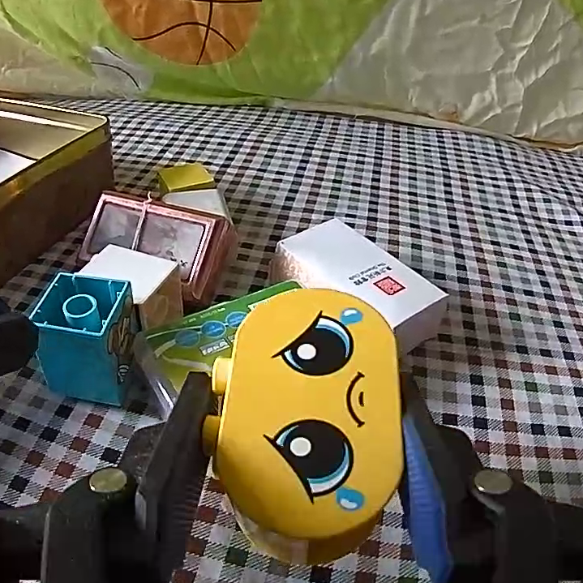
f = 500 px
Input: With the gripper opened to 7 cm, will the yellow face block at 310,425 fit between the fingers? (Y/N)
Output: Y
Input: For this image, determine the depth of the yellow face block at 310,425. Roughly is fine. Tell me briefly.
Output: Estimated at 10 cm.
